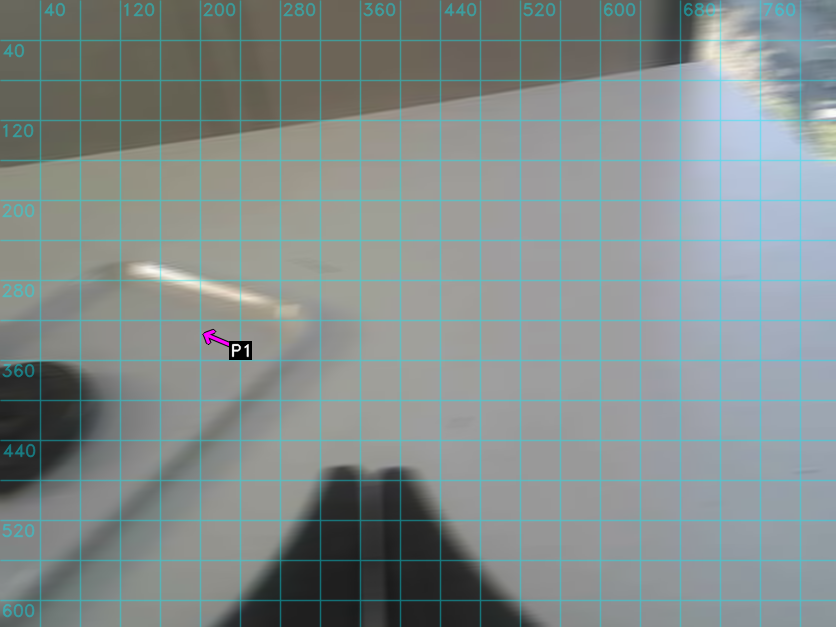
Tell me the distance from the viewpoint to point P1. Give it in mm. ~437mm
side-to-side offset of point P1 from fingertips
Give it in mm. left by 89mm
